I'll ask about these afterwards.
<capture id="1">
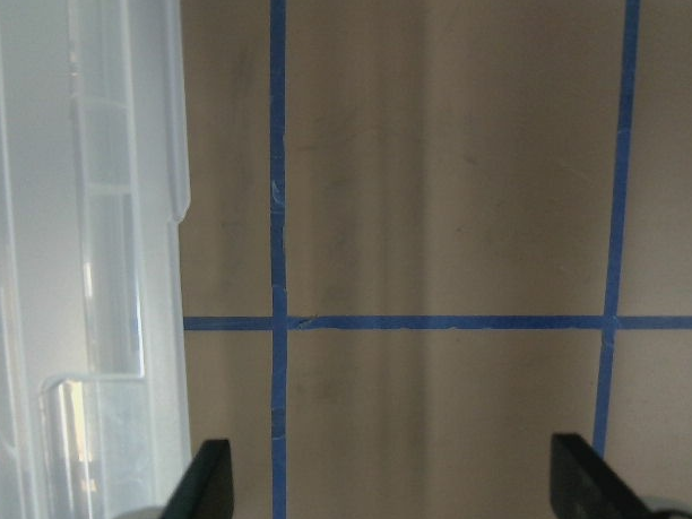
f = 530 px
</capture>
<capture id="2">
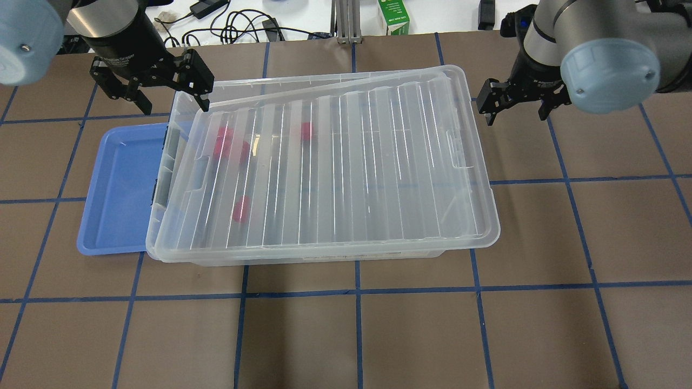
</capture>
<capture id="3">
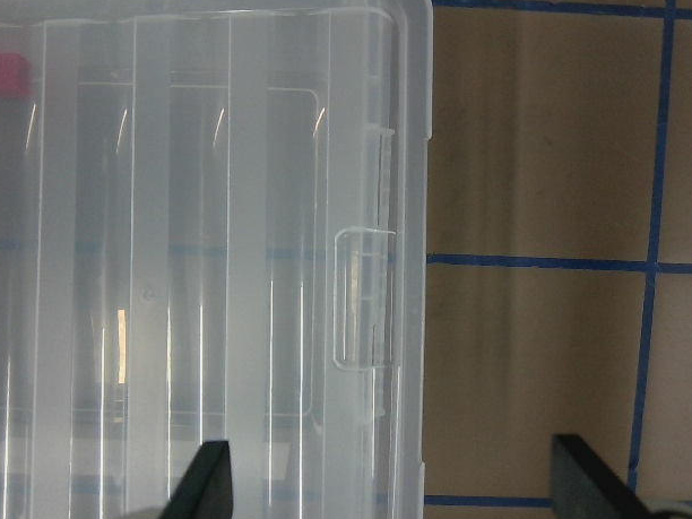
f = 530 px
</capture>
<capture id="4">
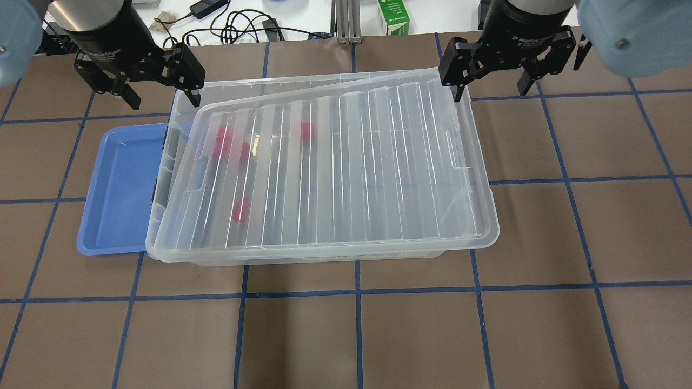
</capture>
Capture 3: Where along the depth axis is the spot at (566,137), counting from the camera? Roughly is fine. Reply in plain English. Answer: The distance from the camera to the spot at (566,137) comes out to 19 in.
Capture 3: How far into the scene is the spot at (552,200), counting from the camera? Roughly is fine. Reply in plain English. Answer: The spot at (552,200) appears at a camera distance of 19 in.
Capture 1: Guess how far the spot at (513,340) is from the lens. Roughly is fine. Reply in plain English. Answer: Measured from the camera, the spot at (513,340) is 15 in away.
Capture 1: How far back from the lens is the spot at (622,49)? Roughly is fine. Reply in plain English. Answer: The spot at (622,49) sits 14 in from the camera.
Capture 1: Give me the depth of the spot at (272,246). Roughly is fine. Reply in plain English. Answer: Measured from the camera, the spot at (272,246) is 14 in away.
